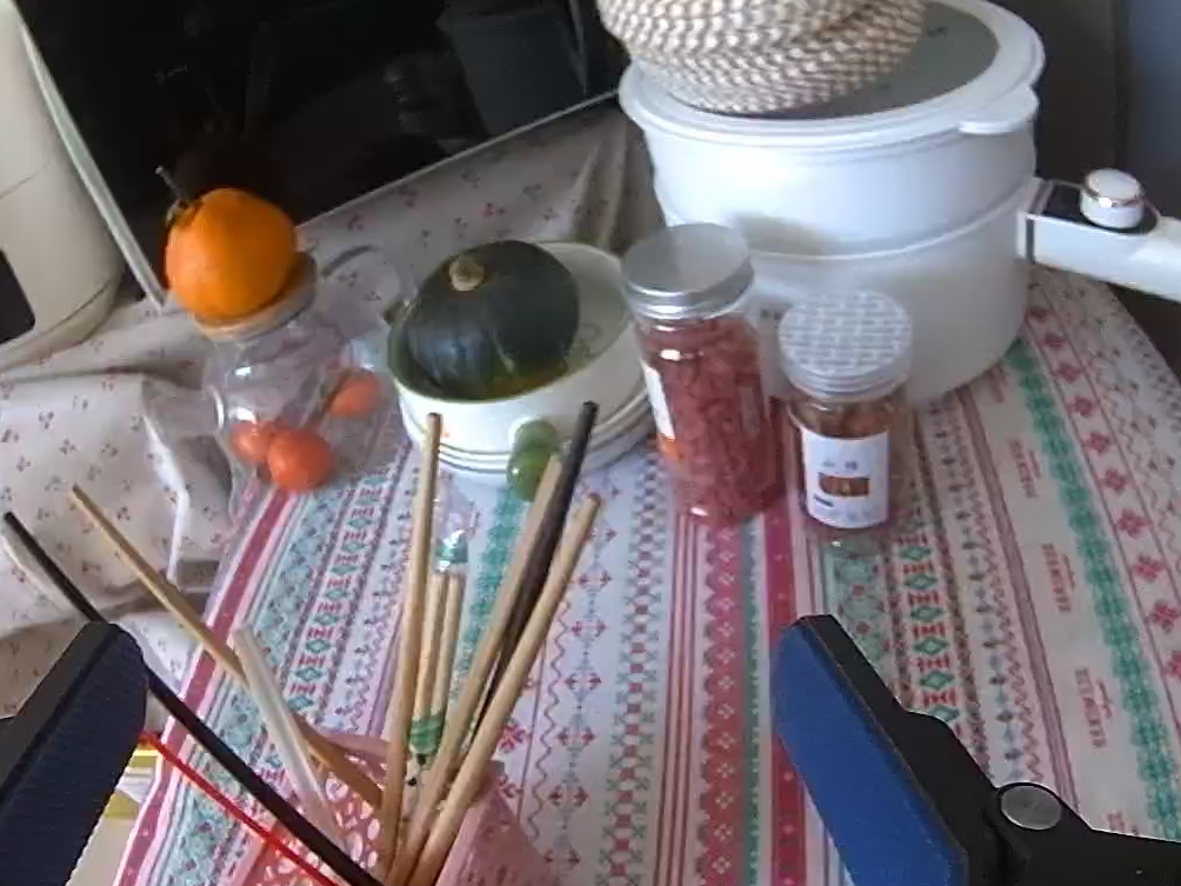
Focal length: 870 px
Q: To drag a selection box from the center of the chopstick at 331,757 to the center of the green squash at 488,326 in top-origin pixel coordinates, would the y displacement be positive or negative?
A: negative
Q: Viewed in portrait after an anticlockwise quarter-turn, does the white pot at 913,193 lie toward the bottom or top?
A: top
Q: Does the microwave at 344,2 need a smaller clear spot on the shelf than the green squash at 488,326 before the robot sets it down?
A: no
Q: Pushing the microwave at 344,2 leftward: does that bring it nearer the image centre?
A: no
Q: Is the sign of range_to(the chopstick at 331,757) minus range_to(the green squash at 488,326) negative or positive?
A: negative
